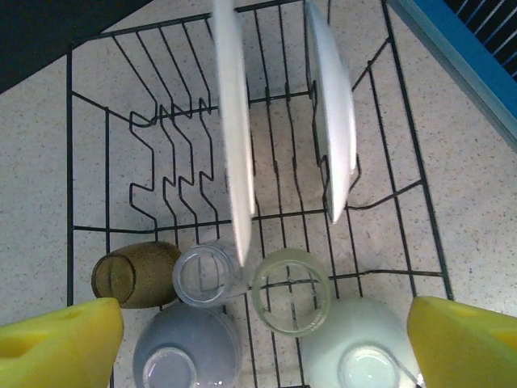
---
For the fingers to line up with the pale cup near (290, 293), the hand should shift 1.3 in to the right.
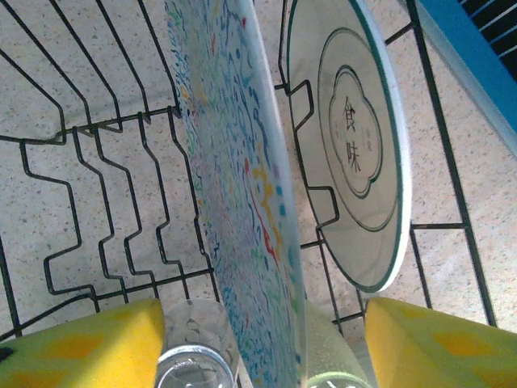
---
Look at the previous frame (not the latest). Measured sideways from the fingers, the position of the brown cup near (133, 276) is 4.7 in to the left.
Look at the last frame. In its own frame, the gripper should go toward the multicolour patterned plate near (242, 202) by 0.3 in to the left and 0.4 in up.
